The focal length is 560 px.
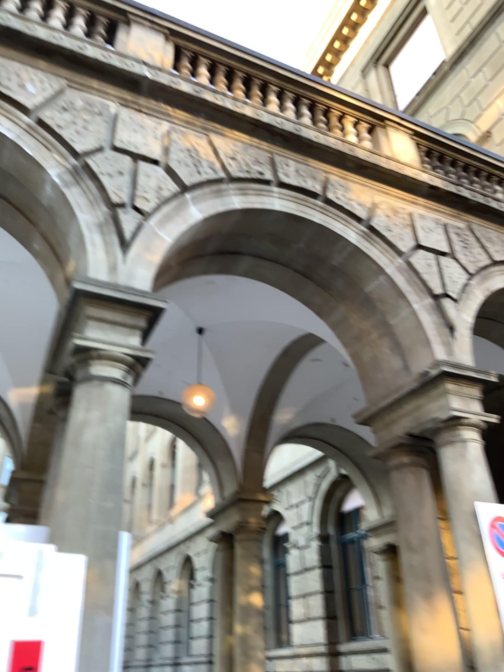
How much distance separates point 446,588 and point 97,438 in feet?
9.57

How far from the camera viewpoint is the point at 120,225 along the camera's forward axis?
410cm

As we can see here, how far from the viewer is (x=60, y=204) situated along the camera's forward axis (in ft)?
13.5

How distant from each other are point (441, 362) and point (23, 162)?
3736 mm

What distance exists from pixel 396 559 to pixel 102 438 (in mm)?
3081

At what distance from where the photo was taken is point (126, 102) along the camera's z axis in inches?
185

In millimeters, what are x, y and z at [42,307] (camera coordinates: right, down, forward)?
(-1641, -173, 4434)

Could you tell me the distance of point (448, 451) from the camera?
14.8 feet

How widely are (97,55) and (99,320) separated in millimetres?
2320

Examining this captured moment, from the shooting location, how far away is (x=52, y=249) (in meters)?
4.57

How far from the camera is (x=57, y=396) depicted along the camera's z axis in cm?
394

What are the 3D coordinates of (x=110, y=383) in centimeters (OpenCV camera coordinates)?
(-85, 33, 342)

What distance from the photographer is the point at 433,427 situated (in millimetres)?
4742

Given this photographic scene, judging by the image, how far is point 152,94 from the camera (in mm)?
4836

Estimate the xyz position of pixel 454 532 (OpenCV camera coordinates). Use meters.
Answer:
(1.54, 1.55, 4.28)

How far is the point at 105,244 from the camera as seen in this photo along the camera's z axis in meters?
3.96
